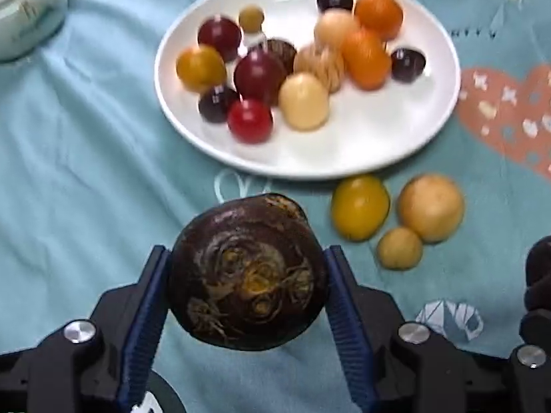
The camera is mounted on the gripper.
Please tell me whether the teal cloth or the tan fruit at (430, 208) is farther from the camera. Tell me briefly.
The teal cloth sits farther back.
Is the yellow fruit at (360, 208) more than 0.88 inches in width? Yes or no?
yes
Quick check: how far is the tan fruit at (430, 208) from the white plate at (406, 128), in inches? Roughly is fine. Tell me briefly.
Looks like 3 inches.
